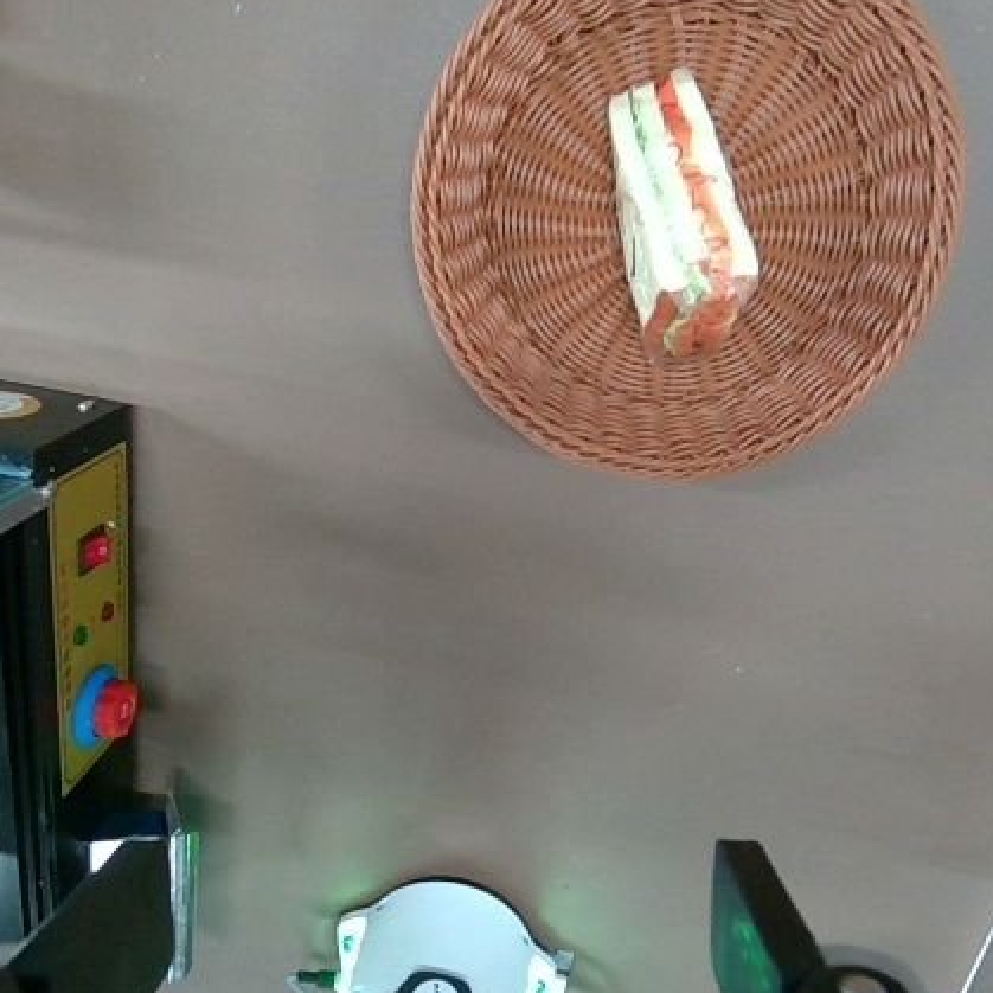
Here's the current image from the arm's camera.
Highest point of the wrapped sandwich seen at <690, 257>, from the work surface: 127 mm
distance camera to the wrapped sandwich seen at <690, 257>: 443 mm
